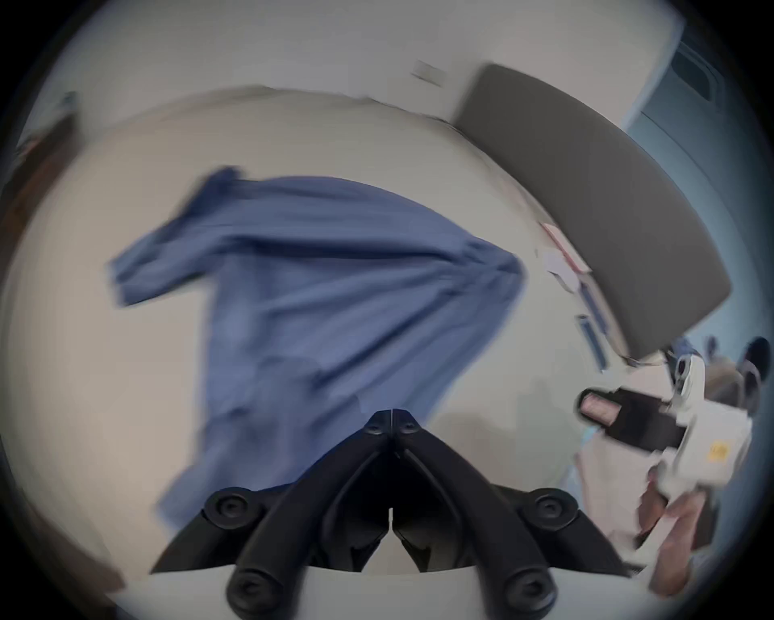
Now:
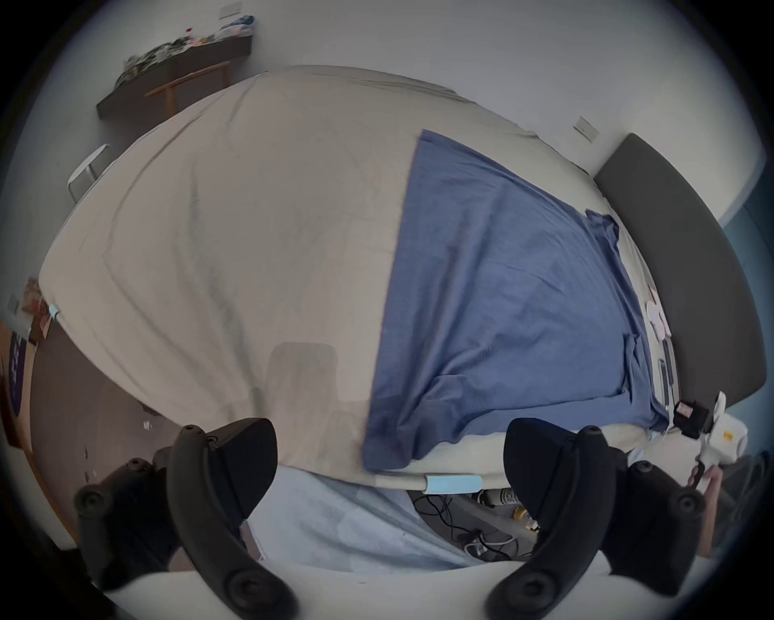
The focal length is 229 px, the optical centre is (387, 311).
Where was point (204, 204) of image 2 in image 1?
out of view
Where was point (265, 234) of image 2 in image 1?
out of view
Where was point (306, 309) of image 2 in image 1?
out of view
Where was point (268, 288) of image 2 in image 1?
out of view
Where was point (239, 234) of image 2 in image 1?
out of view
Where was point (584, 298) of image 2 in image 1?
[432, 338]
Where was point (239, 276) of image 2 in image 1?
out of view
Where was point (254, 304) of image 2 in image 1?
out of view
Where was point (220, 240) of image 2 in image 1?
out of view
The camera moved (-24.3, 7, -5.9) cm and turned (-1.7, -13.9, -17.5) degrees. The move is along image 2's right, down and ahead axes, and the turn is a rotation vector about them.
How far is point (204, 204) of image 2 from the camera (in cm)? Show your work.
Match in image 1: out of view, so can't triangulate
Depth by eye ≈ 21.5 cm
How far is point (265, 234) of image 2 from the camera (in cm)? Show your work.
Match in image 1: out of view, so can't triangulate
Depth by eye ≈ 21.9 cm
